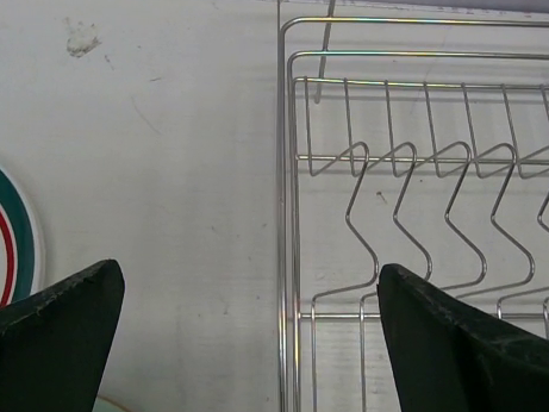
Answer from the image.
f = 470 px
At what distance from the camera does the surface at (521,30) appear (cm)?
Roughly 40 centimeters.
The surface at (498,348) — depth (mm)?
The depth is 79 millimeters.
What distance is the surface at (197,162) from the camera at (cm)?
Roughly 35 centimeters.
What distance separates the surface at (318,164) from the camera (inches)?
Its depth is about 14 inches.
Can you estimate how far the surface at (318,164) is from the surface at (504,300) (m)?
They're about 0.16 meters apart.
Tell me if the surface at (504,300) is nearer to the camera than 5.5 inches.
no
